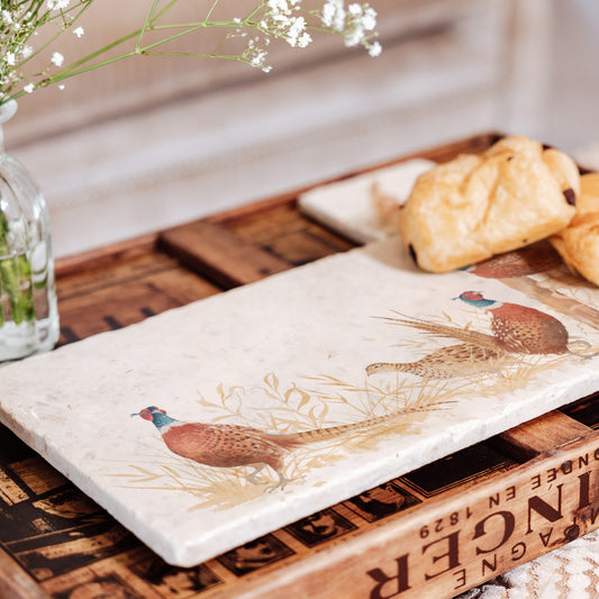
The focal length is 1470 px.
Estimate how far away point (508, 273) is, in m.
0.71
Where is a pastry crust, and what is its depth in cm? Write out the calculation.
Position in the image: (488, 203)
Edges: (402, 237), (575, 170)
Apparent span = √((575 − 402)² + (237 − 170)²) = 186 px
Real span ≈ 9.0 cm
Distance from the camera = focal length × real span ÷ apparent span = 1470 × 9.0 ÷ 186 = 71.1 cm
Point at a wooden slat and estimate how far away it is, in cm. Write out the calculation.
Position in the image: (220, 254)
Edges: (161, 236), (288, 269)
Apparent span = √((288 − 161)² + (269 − 236)²) = 131 px
Real span ≈ 7.0 cm
Distance from the camera = focal length × real span ÷ apparent span = 1470 × 7.0 ÷ 131 = 78.5 cm
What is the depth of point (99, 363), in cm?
65.6
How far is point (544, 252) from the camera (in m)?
0.73
